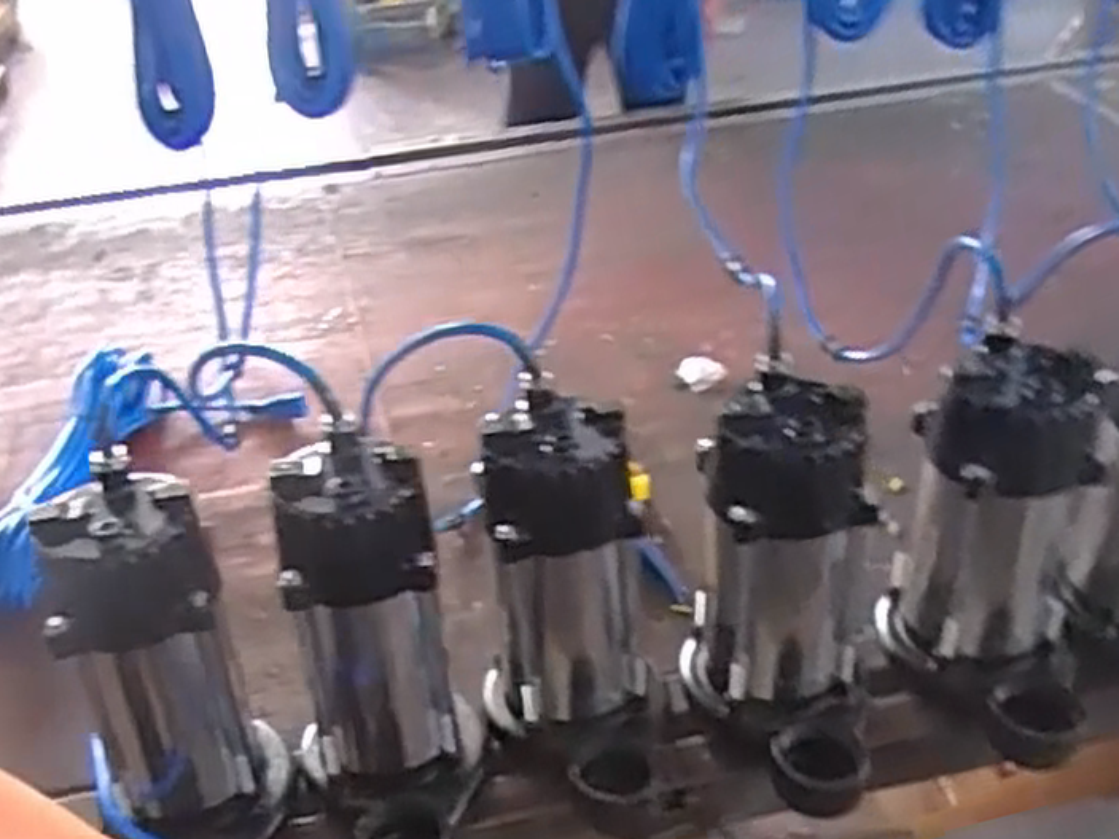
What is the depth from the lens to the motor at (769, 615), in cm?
71.1
